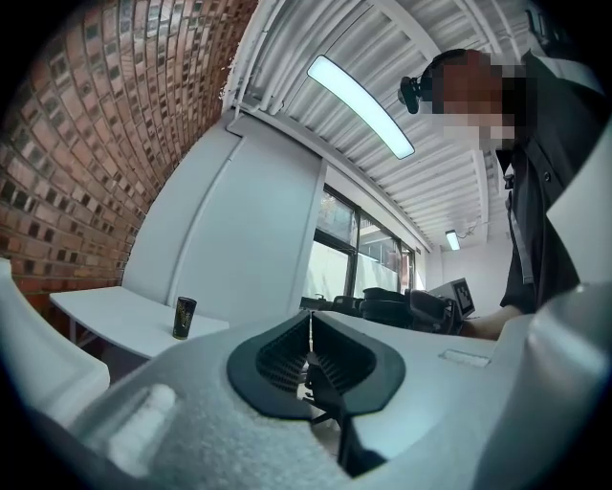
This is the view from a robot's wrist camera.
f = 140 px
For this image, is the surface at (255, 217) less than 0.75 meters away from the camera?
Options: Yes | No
No

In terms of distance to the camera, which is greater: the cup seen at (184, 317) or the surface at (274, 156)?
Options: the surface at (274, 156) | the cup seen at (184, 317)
the surface at (274, 156)

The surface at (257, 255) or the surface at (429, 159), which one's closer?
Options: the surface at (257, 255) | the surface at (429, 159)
the surface at (257, 255)

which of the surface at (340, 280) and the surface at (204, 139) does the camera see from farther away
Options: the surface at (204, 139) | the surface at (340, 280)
the surface at (340, 280)

